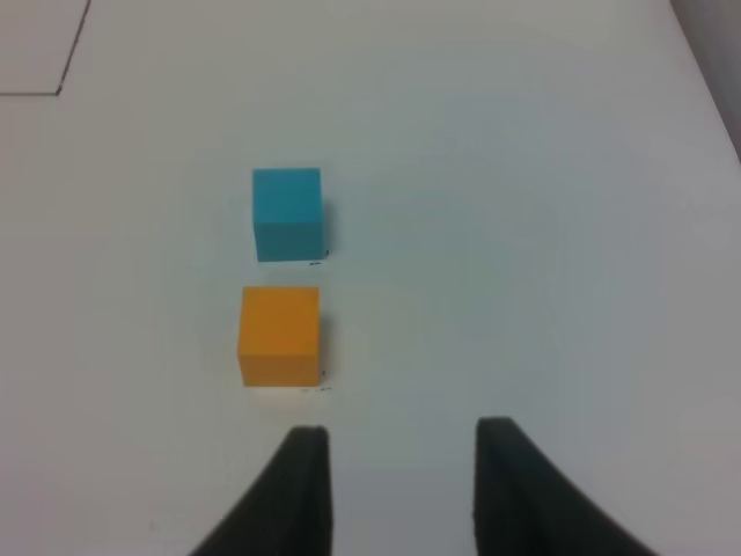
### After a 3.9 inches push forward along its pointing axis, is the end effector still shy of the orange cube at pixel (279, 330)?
yes

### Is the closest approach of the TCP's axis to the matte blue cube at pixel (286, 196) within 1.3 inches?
no

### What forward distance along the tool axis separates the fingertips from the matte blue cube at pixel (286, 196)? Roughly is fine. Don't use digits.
twelve inches

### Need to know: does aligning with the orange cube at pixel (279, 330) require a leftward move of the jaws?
yes

